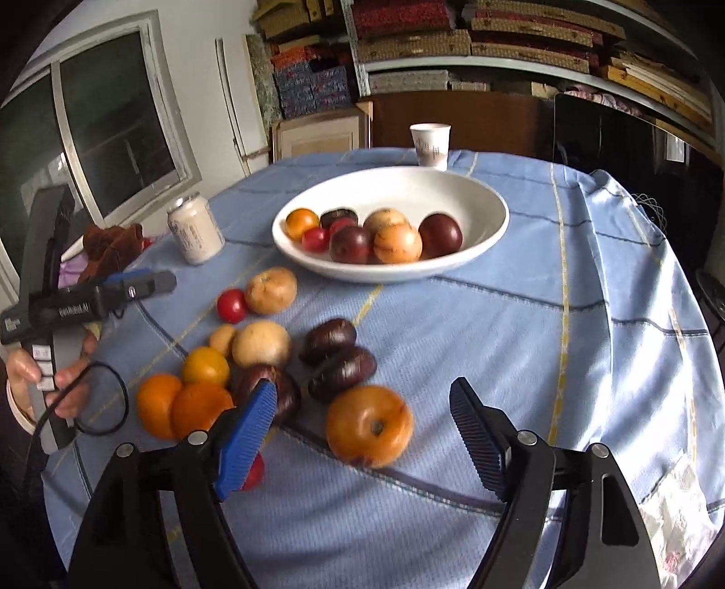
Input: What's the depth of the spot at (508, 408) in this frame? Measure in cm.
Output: 14.4 cm
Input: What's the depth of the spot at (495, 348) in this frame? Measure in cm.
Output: 17.7 cm
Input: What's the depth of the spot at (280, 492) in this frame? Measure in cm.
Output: 12.7 cm
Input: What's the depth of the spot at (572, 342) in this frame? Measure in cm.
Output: 16.2 cm
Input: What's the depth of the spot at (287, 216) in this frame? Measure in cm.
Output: 28.6 cm
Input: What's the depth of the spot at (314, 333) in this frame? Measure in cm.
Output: 17.3 cm
